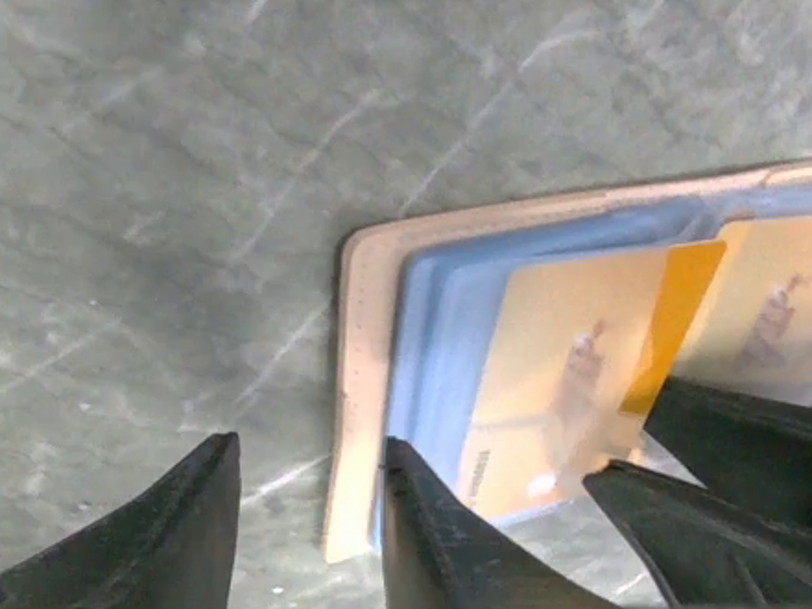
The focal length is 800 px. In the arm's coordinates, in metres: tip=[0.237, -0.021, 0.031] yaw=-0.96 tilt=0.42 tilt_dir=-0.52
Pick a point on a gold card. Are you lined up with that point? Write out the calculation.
Gold card: at (807, 268)
Where the gripper would land: (267, 365)
Offset right in the picture ≈ 0.140 m
Offset up in the picture ≈ -0.002 m
Picture right, in the arm's axes = (cos(yaw), sin(yaw)) = (cos(-0.96), sin(-0.96)) = (0.574, -0.819)
Picture up, in the arm's axes = (-sin(yaw), cos(yaw)) = (0.819, 0.574)
Move = offset right × picture right + offset up × picture up = 0.140 × (0.574, -0.819) + (-0.002) × (0.819, 0.574) = (0.079, -0.116) m
New position = tip + move = (0.237, -0.021) + (0.079, -0.116) = (0.316, -0.137) m
Length of the move = √(0.079² + (-0.116)²) = 0.140 m
Lined up (within 0.02 m)? 0.140 ≥ 0.02, so no
